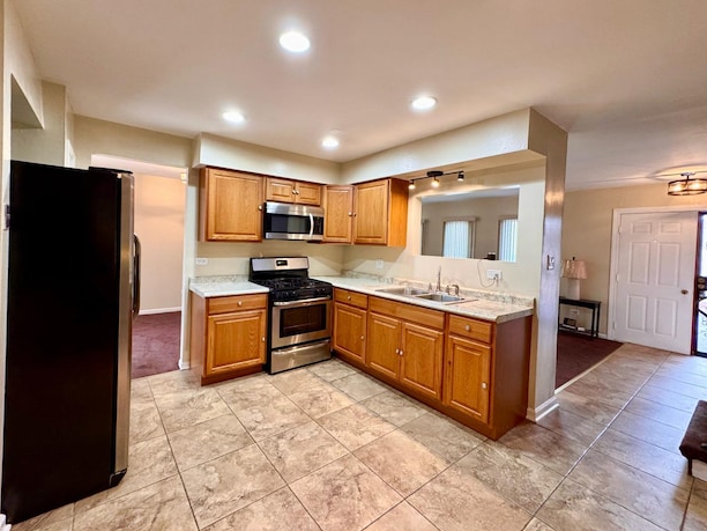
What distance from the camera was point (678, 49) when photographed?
1.76m

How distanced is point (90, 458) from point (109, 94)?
250 centimetres

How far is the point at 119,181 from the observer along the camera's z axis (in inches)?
74.3

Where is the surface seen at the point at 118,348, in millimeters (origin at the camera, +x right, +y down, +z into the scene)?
(-1365, 482, 1911)

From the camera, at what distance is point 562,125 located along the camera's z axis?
9.33ft

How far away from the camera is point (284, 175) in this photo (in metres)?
3.95

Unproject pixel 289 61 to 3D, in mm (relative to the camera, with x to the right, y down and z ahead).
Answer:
(-383, -1208, 1996)

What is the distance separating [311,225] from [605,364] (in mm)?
4069

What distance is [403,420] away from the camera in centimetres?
276

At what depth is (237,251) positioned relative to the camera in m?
3.95

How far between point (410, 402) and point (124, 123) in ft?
12.3

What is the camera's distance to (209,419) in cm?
267

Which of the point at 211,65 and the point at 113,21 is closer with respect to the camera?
the point at 113,21

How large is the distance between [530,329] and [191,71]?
318 centimetres

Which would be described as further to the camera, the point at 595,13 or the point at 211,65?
the point at 211,65

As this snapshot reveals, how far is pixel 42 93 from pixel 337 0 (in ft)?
7.39

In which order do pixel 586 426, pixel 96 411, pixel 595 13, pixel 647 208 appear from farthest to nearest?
1. pixel 647 208
2. pixel 586 426
3. pixel 96 411
4. pixel 595 13

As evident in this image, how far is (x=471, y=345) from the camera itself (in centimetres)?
260

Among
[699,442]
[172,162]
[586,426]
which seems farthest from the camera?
[172,162]

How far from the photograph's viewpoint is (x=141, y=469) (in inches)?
81.1

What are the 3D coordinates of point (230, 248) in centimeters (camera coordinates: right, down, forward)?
(-144, -20, 389)

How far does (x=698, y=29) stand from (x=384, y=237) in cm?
275

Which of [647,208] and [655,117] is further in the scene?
[647,208]
